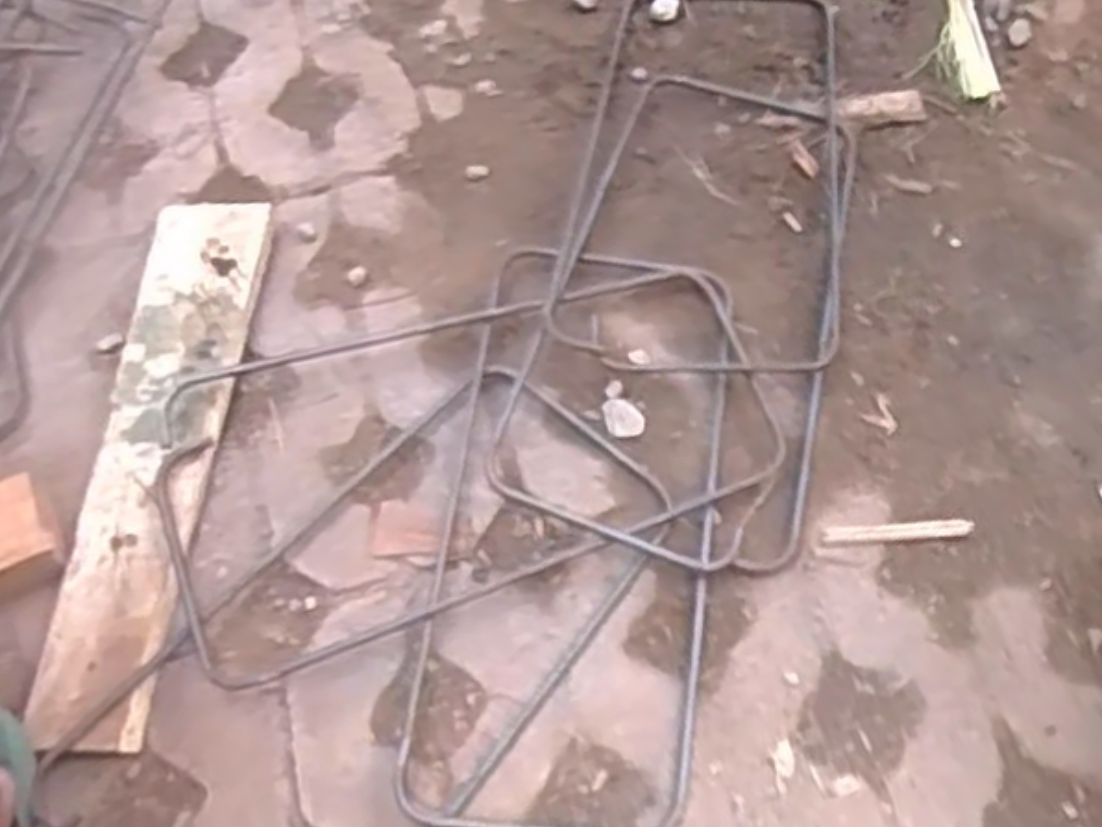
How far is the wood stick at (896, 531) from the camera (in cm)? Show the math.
Edges: (819, 538), (974, 528)
Real size ≈ 9.2 cm
Size in the image = √((974 − 819)² + (538 − 528)²) = 155 px
Focal length ≈ 1170 px
Depth = focal length × real size ÷ size in the image = 1170 × 9.2 ÷ 155 = 69.4 cm
